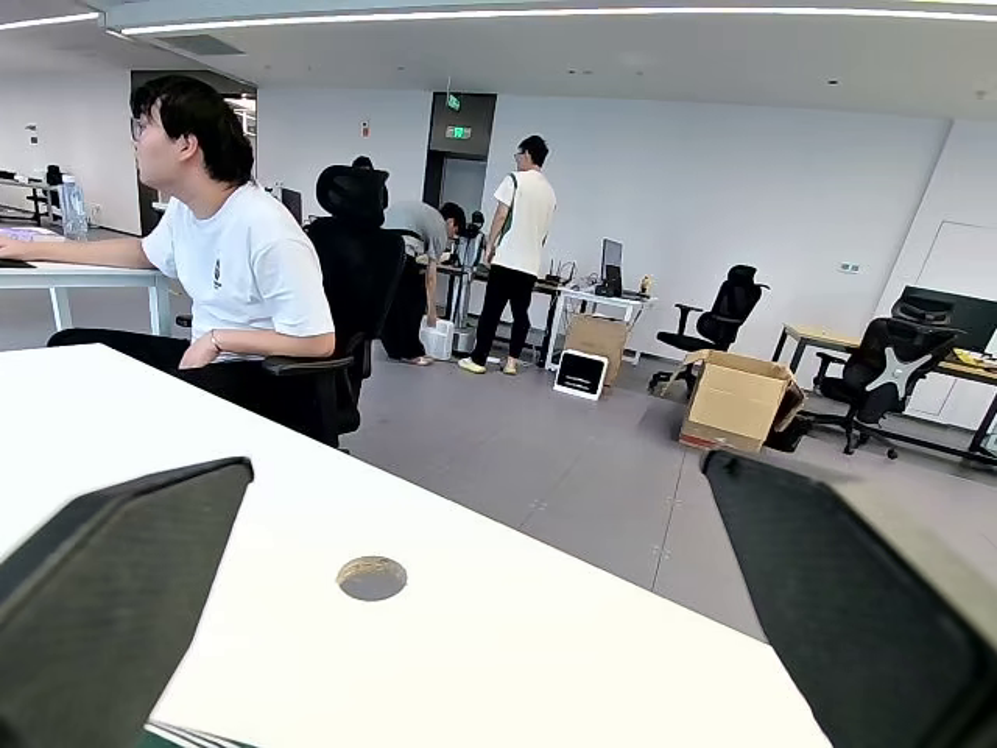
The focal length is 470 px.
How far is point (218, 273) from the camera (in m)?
1.037
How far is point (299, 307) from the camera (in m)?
1.040
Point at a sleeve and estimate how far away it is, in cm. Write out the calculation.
Position in the image: (285, 265)
Opposite edges: (280, 240), (302, 336)
Size in pixels = sqrt((302 - 280)**2 + (336 - 240)**2) = 98 px
True size ~ 20.3 cm
Distance = focal length * true size / size in pixels = 470 * 20.3 / 98 = 97.4 cm
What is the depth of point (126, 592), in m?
0.062
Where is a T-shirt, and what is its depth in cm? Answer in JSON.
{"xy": [246, 265], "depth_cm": 101.3}
